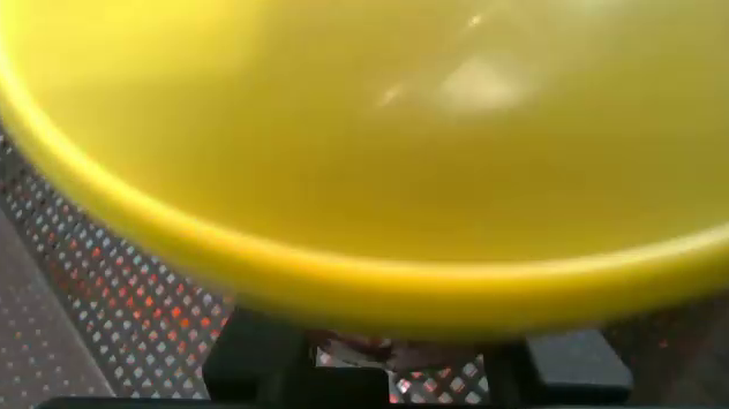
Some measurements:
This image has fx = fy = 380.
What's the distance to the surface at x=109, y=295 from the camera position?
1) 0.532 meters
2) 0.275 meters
2
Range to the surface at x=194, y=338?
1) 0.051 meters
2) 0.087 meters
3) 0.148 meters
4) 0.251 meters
4
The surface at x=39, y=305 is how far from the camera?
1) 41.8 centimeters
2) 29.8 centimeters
2
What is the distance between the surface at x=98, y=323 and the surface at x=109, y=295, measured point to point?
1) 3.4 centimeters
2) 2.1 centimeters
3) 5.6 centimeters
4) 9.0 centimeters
2
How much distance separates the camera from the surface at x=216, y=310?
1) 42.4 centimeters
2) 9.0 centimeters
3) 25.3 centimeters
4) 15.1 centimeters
3
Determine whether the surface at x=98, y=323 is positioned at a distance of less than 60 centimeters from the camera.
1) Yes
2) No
1
